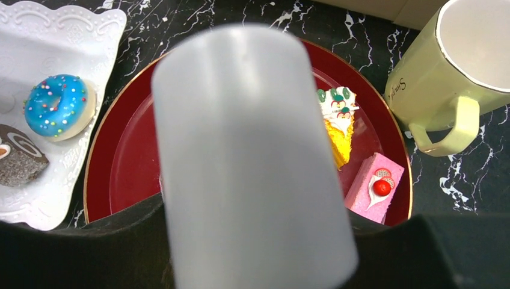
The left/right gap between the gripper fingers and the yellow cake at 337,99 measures 3.3 inches right.
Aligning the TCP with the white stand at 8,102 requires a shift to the left.
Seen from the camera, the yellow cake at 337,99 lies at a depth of 9.5 inches.
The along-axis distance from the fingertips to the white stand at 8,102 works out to 5.6 inches.
